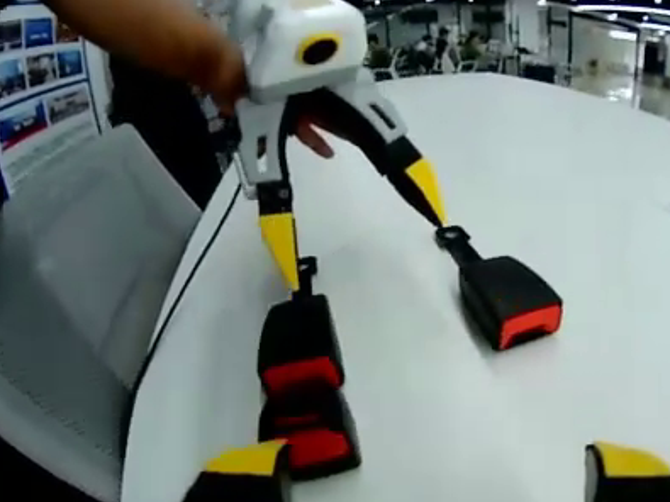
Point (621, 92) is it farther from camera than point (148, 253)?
Yes.

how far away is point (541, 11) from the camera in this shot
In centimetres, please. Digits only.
431.8

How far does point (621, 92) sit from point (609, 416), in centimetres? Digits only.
624.9

